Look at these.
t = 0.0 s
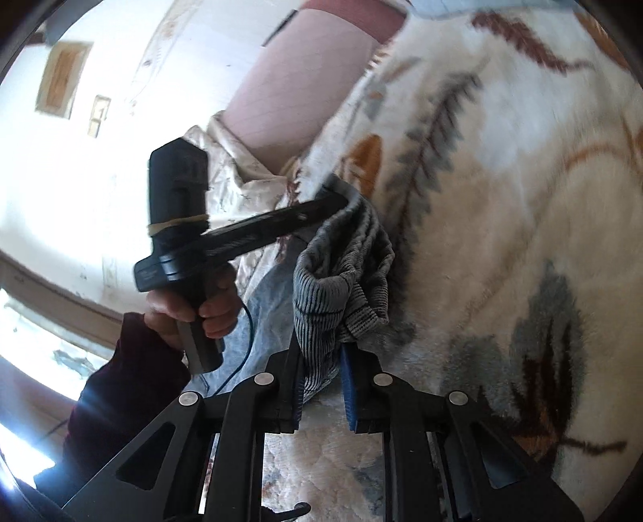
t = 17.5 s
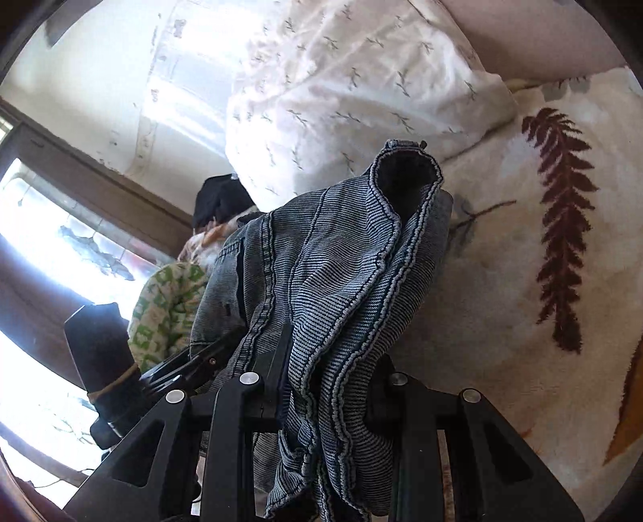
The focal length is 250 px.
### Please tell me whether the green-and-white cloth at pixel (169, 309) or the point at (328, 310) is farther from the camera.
Looks like the green-and-white cloth at pixel (169, 309).

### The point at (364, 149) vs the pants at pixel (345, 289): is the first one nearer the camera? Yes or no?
No.

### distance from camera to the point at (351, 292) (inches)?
The camera is 3.2in from the point at (351, 292).

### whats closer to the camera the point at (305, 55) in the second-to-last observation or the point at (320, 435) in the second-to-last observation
The point at (320, 435) in the second-to-last observation is closest.

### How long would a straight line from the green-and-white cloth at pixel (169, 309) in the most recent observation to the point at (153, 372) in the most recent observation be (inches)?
Around 11.3in, point to point.

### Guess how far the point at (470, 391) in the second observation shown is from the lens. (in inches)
2.6in, roughly.

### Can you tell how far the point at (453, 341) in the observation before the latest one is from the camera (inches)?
It's 4.0in away.

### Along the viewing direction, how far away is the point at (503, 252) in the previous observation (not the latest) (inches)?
It's about 3.5in away.

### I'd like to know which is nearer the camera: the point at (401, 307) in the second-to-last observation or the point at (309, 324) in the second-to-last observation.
The point at (309, 324) in the second-to-last observation is closer to the camera.

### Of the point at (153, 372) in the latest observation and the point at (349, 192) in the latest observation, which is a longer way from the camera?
That's the point at (153, 372) in the latest observation.

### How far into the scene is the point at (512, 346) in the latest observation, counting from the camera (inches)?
I'd estimate 4.0in.

